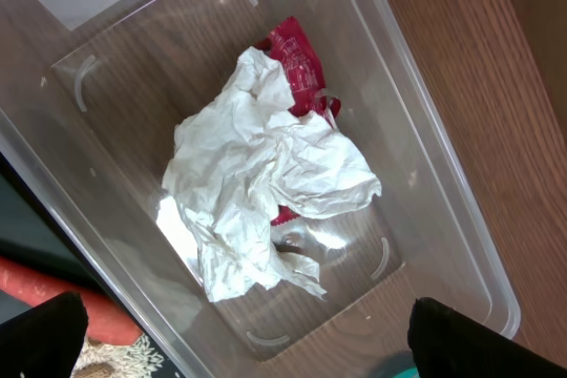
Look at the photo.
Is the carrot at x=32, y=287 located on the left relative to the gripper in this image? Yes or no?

Yes.

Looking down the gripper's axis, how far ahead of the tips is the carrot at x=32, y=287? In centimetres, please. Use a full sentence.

Along the gripper's pointing direction, the carrot at x=32, y=287 lies ahead of the fingertips by 10.5 centimeters.

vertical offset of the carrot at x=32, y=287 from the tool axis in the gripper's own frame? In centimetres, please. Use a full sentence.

For the arm to point straight at the carrot at x=32, y=287, its up/down shift in the gripper's frame is 8.7 centimeters down.

